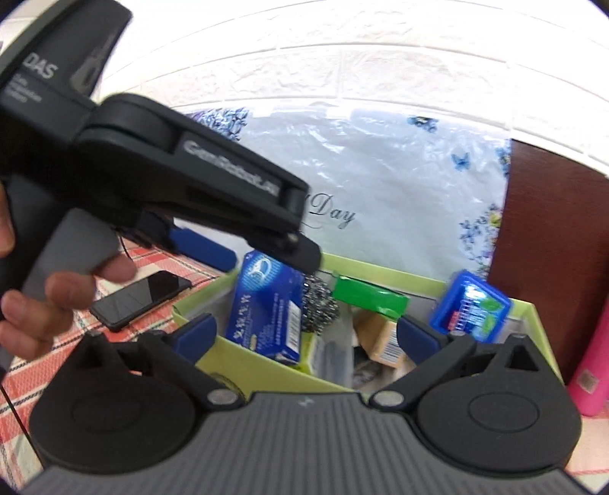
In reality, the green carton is 2.4 cm wide.
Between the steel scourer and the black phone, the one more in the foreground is the steel scourer.
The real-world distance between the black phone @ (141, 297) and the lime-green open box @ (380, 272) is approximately 32.3 cm.
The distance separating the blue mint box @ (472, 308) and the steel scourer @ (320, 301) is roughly 14.2 cm.
